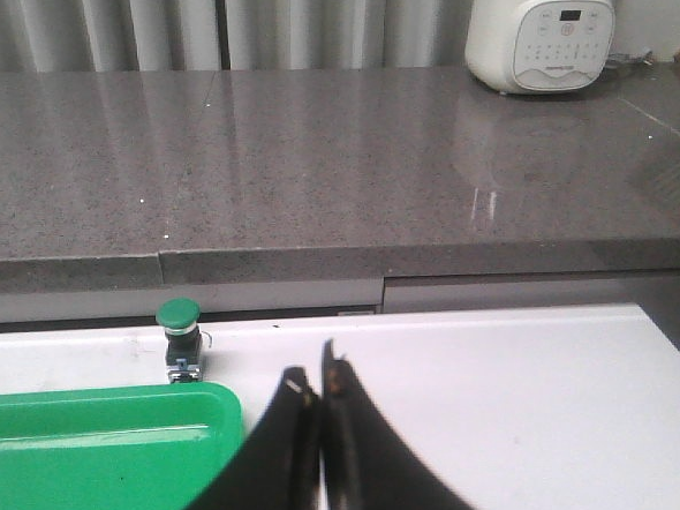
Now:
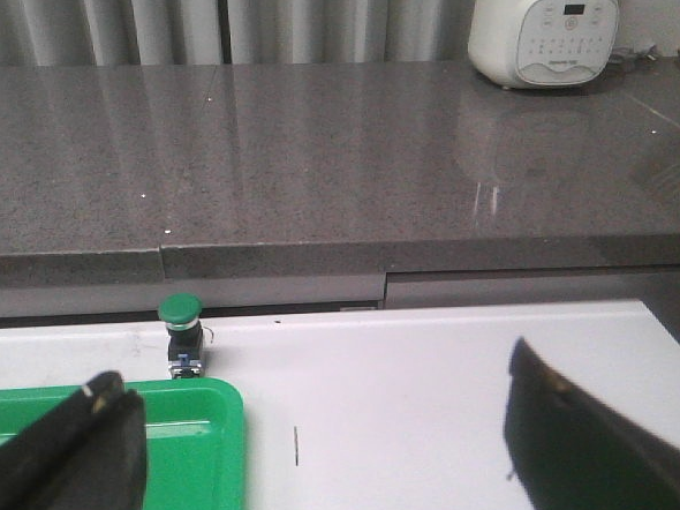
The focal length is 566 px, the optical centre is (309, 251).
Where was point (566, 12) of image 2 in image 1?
[562, 18]
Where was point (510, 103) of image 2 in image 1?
[507, 108]
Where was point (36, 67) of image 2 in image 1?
[35, 73]
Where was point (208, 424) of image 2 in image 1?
[206, 428]
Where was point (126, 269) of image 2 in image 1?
[124, 274]
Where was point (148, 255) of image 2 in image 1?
[146, 260]
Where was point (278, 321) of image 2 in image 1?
[276, 325]
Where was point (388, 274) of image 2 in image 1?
[386, 278]
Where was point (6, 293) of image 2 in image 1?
[4, 298]
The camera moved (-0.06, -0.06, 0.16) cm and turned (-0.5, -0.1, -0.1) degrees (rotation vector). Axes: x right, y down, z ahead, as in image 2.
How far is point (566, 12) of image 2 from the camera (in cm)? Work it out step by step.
Same point in image 1: (562, 18)
Lens distortion: small
Corrected for the turn = (562, 18) rotated by (0.5, 0.1, 0.1) degrees = (565, 12)
Shift in x = 565 - 566 = -1 px, too small to triangulate
Estimated depth ≈ 84.8 cm
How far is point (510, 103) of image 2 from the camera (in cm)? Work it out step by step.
Same point in image 1: (507, 108)
Lens distortion: small
Corrected for the turn = (507, 108) rotated by (0.5, 0.1, 0.1) degrees = (509, 103)
Shift in x = 509 - 510 = -1 px, too small to triangulate
Estimated depth ≈ 90.3 cm
